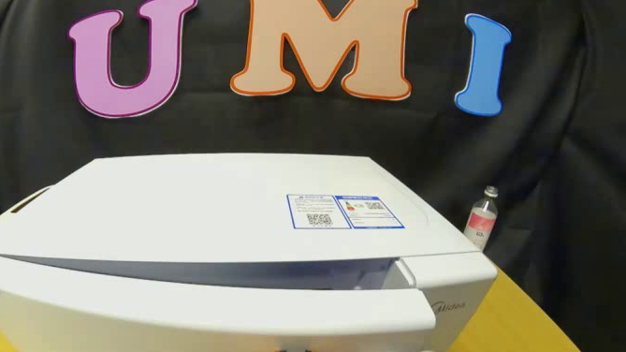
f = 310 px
Which is closer: the spot at [456, 85], the spot at [519, 282]?
spot at [456, 85]

I need to know which is nearer the camera, the spot at [308, 270] or the spot at [267, 68].
spot at [308, 270]

Checking: how far is the spot at [362, 151] from my camera right now in centimetres? A rough figure will do.
62

Find the depth of the spot at [314, 36]. Use centimetres. A rough figure will do.
53

What is the distance between the camera and the spot at [207, 94] in centimetres? A rough figure will do.
56

